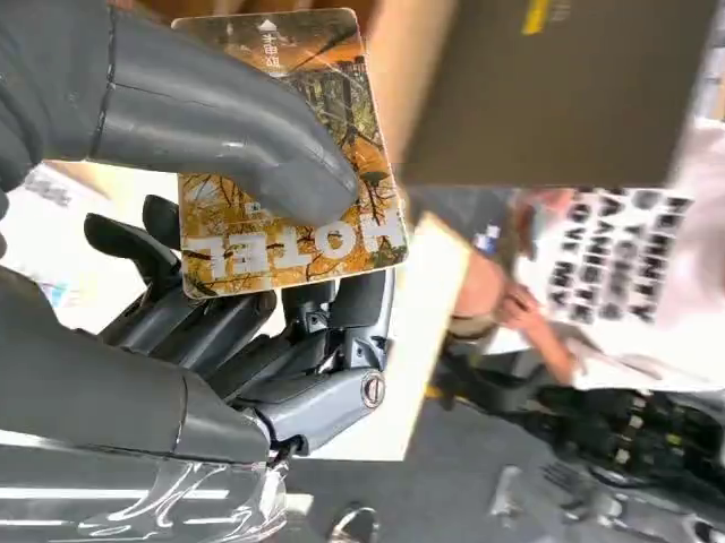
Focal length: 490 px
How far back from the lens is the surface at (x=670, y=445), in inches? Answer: 69.1
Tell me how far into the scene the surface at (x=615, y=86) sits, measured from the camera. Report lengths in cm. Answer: 35.7
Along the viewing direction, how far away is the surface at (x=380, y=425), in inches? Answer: 23.2
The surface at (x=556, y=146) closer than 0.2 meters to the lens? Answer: no
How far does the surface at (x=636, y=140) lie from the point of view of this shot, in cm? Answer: 33.2
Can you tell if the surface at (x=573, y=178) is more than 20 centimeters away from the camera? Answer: yes
